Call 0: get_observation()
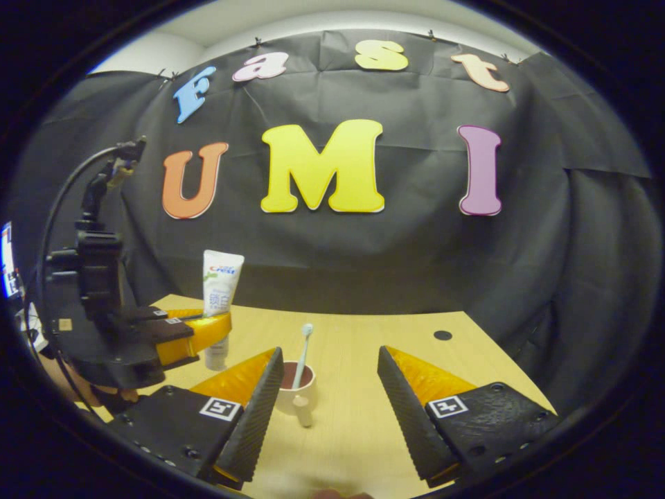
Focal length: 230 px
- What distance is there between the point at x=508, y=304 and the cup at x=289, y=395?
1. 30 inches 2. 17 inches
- 1.
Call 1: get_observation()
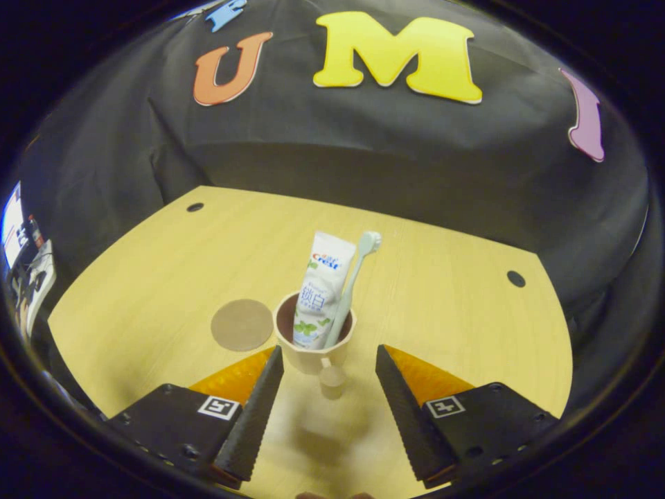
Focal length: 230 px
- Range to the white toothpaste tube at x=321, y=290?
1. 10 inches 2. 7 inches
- 2.
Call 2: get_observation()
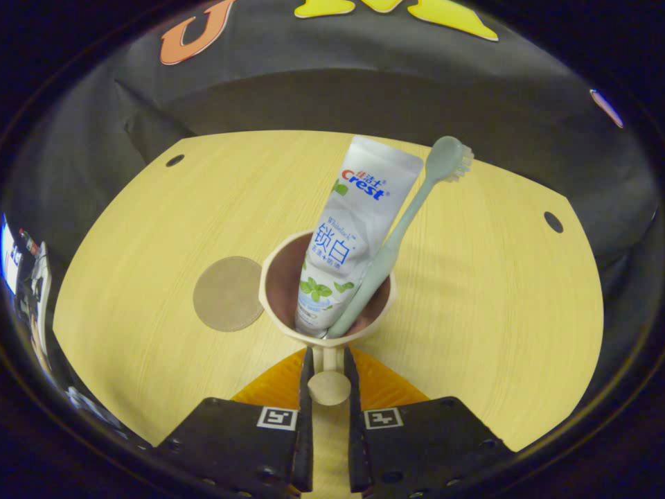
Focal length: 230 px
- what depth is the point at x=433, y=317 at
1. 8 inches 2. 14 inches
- 1.
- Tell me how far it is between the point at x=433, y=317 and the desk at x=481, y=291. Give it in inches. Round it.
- 3 inches
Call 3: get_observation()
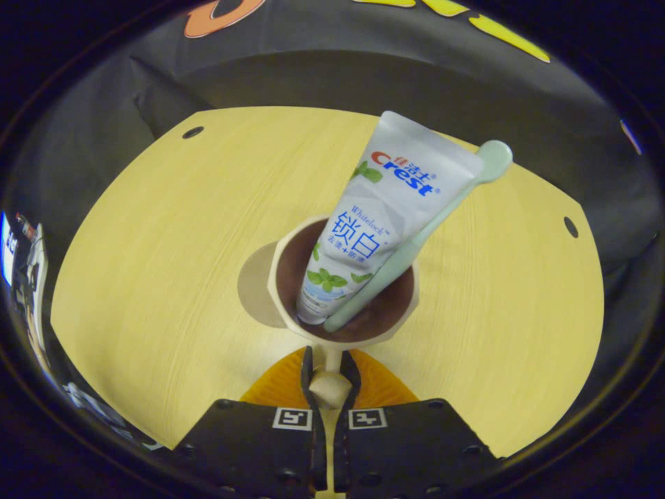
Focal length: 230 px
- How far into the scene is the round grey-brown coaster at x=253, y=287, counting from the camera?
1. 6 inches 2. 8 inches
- 2.
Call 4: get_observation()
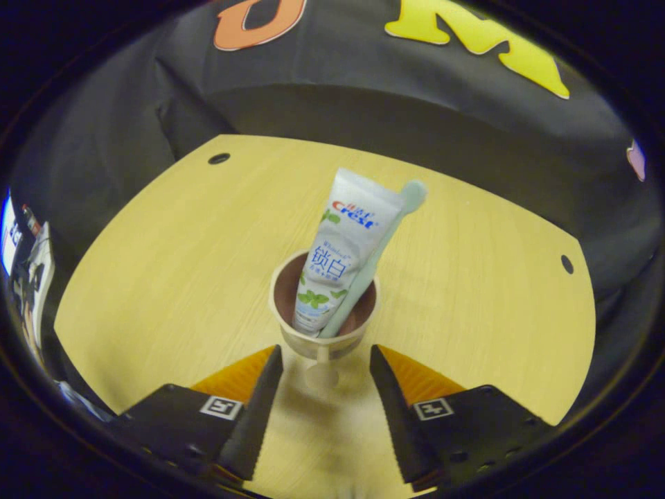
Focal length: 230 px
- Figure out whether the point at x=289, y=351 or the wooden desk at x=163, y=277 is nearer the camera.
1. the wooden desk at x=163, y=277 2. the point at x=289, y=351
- 2.
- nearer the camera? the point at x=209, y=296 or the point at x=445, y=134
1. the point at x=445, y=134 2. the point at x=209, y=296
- 2.
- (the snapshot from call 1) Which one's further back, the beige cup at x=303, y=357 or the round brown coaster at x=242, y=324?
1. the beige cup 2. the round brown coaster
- 2.
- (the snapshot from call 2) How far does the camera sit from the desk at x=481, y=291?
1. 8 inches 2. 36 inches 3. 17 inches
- 1.
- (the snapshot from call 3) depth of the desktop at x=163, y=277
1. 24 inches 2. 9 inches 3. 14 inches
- 2.
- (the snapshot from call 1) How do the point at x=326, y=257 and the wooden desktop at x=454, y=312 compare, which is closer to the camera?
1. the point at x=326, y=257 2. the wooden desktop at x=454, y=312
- 1.
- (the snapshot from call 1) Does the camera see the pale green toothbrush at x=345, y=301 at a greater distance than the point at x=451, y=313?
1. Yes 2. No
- 2.
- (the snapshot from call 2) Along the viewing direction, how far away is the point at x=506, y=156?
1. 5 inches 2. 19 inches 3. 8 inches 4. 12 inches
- 4.
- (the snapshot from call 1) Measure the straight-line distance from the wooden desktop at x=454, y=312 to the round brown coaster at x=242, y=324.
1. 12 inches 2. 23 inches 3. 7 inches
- 1.
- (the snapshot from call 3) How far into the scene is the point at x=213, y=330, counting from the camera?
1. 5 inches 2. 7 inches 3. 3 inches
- 2.
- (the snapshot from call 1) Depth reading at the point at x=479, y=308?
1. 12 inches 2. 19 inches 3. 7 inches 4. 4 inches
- 1.
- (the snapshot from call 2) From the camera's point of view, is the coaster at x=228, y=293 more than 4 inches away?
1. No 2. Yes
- 2.
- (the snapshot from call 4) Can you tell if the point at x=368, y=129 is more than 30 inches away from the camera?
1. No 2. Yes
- 1.
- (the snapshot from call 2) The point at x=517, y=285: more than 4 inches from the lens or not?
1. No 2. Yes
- 2.
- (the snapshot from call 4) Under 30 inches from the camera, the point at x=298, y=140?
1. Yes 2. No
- 1.
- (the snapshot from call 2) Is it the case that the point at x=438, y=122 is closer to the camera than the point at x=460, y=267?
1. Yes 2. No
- 2.
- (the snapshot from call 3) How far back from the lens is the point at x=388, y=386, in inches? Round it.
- 3 inches
